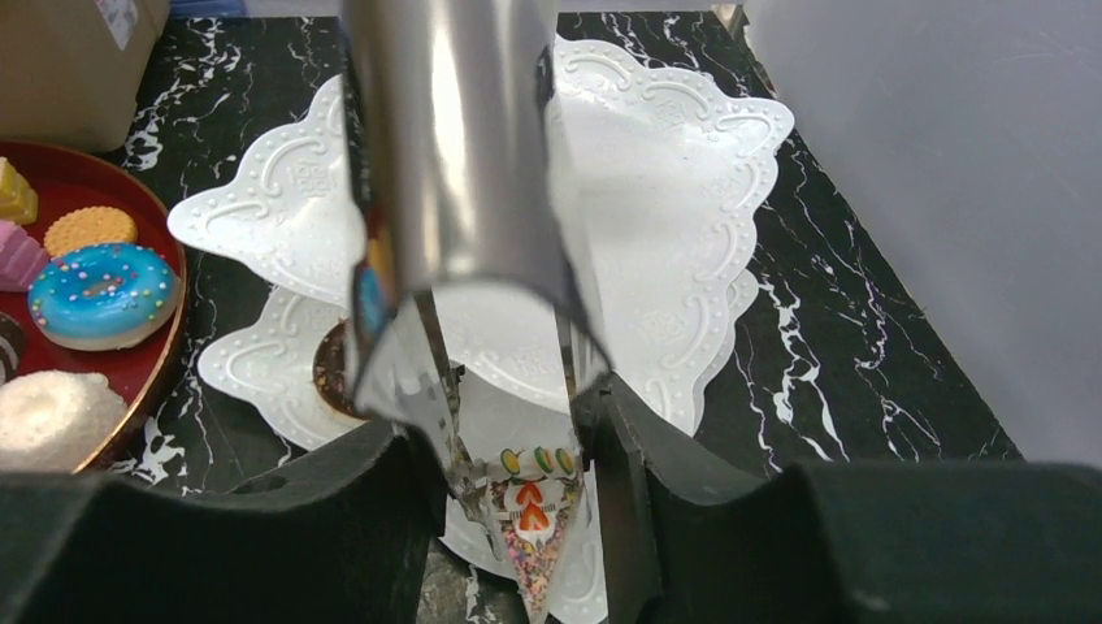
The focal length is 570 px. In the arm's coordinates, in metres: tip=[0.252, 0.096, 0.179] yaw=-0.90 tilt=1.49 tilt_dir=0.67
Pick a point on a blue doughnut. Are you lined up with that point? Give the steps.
Blue doughnut: pixel (104, 291)
Where the gripper would land if lowered straight down: (522, 384)
Offset right in the picture ≈ -0.227 m
Offset up in the picture ≈ 0.119 m
Picture right, in the arm's axes = (cos(yaw), sin(yaw)) = (cos(-0.90), sin(-0.90)) = (0.622, -0.783)
Picture up, in the arm's axes = (-sin(yaw), cos(yaw)) = (0.783, 0.622)
Move = offset right × picture right + offset up × picture up = -0.227 × (0.622, -0.783) + 0.119 × (0.783, 0.622) = (-0.048, 0.252) m
New position = tip + move = (0.252, 0.096) + (-0.048, 0.252) = (0.204, 0.348) m
Distance to move = √((-0.048)² + 0.252²) = 0.257 m
Lined up (within 0.02 m)? 0.257 ≥ 0.02, so no
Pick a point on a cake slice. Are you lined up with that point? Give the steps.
Cake slice: pixel (25, 259)
Where the gripper would land if lowered straight down: (522, 384)
Offset right in the picture ≈ -0.284 m
Offset up in the picture ≈ 0.145 m
Picture right, in the arm's axes = (cos(yaw), sin(yaw)) = (cos(-0.90), sin(-0.90)) = (0.622, -0.783)
Picture up, in the arm's axes = (-sin(yaw), cos(yaw)) = (0.783, 0.622)
Move = offset right × picture right + offset up × picture up = -0.284 × (0.622, -0.783) + 0.145 × (0.783, 0.622) = (-0.063, 0.313) m
New position = tip + move = (0.252, 0.096) + (-0.063, 0.313) = (0.189, 0.409) m
Distance to move = √((-0.063)² + 0.313²) = 0.319 m
Lined up (within 0.02 m)? 0.319 ≥ 0.02, so no
